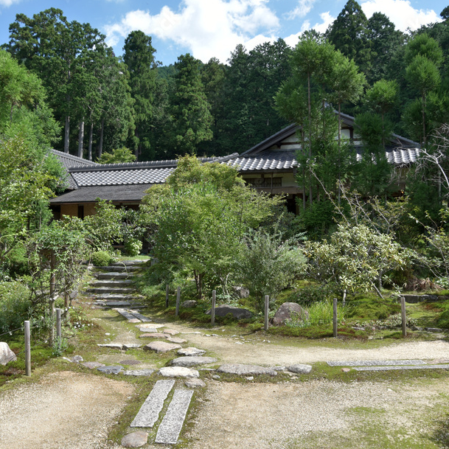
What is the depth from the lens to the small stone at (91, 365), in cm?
687.1
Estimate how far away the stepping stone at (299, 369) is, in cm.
641.4
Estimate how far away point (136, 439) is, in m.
4.42
